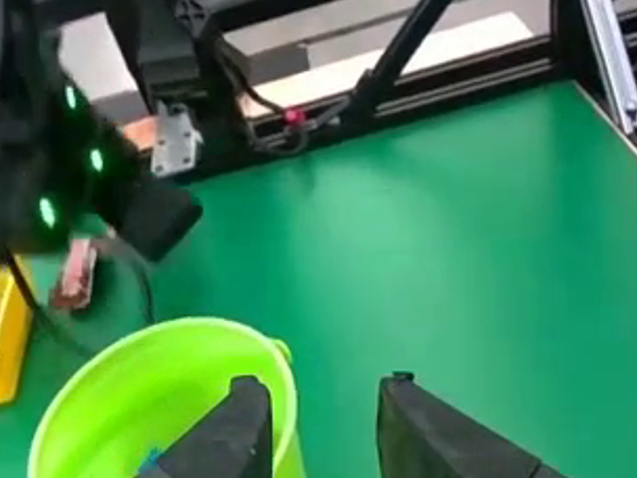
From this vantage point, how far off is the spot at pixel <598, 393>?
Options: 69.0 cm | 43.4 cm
43.4 cm
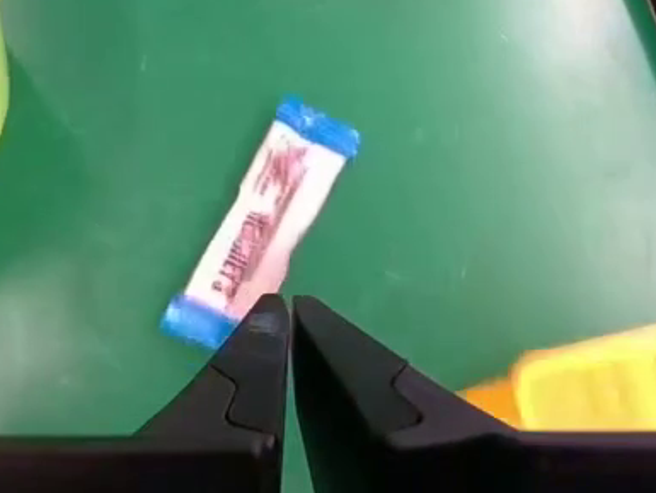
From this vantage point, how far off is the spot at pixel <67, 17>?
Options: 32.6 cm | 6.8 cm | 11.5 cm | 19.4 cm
19.4 cm
